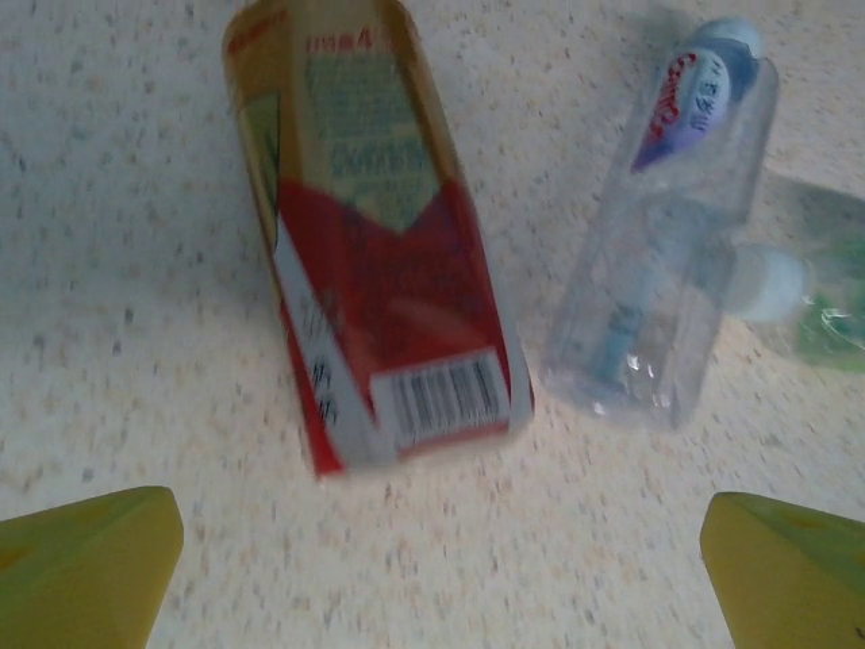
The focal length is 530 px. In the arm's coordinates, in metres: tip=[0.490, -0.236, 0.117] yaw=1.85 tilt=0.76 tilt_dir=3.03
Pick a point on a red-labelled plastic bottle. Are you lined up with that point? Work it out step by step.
Red-labelled plastic bottle: pixel (646, 257)
Where the gripper would land if lowered straight down: (347, 478)
Gap right in the image ≈ 0.099 m
Gap up in the image ≈ 0.078 m
Image right, in the arm's axes = (cos(yaw), sin(yaw)) = (cos(1.85), sin(1.85)) = (-0.276, 0.961)
Image up, in the arm's axes = (-sin(yaw), cos(yaw)) = (-0.961, -0.276)
Move = gap right × image right + gap up × image up = 0.099 × (-0.276, 0.961) + 0.078 × (-0.961, -0.276) = (-0.102, 0.074) m
New position = tip + move = (0.490, -0.236) + (-0.102, 0.074) = (0.388, -0.162) m
Length of the move = √((-0.102)² + 0.074²) = 0.126 m
Lined up (within 0.02 m)? 0.126 ≥ 0.02, so no
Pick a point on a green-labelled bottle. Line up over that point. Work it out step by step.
Green-labelled bottle: pixel (825, 299)
Where the gripper would land if lowered straight down: (347, 478)
Gap right in the image ≈ 0.185 m
Gap up in the image ≈ 0.070 m
Image right, in the arm's axes = (cos(yaw), sin(yaw)) = (cos(1.85), sin(1.85)) = (-0.276, 0.961)
Image up, in the arm's axes = (-sin(yaw), cos(yaw)) = (-0.961, -0.276)
Move = gap right × image right + gap up × image up = 0.185 × (-0.276, 0.961) + 0.070 × (-0.961, -0.276) = (-0.118, 0.158) m
New position = tip + move = (0.490, -0.236) + (-0.118, 0.158) = (0.372, -0.078) m
Length of the move = √((-0.118)² + 0.158²) = 0.197 m
Lined up before moving (within 0.02 m)? 0.197 ≥ 0.02, so no
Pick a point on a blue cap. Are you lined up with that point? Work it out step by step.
Blue cap: pixel (731, 34)
Where the gripper would land if lowered straight down: (347, 478)
Gap right in the image ≈ 0.147 m
Gap up in the image ≈ 0.179 m
Image right, in the arm's axes = (cos(yaw), sin(yaw)) = (cos(1.85), sin(1.85)) = (-0.276, 0.961)
Image up, in the arm's axes = (-sin(yaw), cos(yaw)) = (-0.961, -0.276)
Move = gap right × image right + gap up × image up = 0.147 × (-0.276, 0.961) + 0.179 × (-0.961, -0.276) = (-0.213, 0.092) m
New position = tip + move = (0.490, -0.236) + (-0.213, 0.092) = (0.277, -0.144) m
Length of the move = √((-0.213)² + 0.092²) = 0.232 m
Lined up (within 0.02 m)? 0.232 ≥ 0.02, so no
